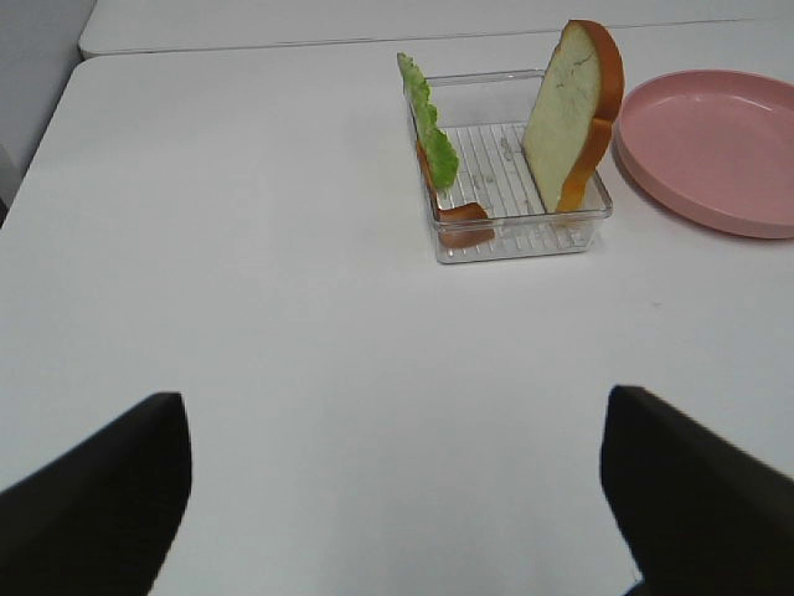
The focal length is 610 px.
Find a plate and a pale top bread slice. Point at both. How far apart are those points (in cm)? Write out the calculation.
Plate: pixel (704, 137), depth: about 56.7 cm
Pale top bread slice: pixel (579, 96), depth: about 44.7 cm
Offset in the image plane: about 15.0 cm
Depth offset = 56.7 - 44.7 = 12.0 cm
Distance = sqrt(offset in the image plane^2 + depth offset^2) = sqrt(15.0^2 + 12.0^2) = 19.2 cm
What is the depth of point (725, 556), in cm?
8.2
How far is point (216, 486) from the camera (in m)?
0.363
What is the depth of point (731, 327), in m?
0.437
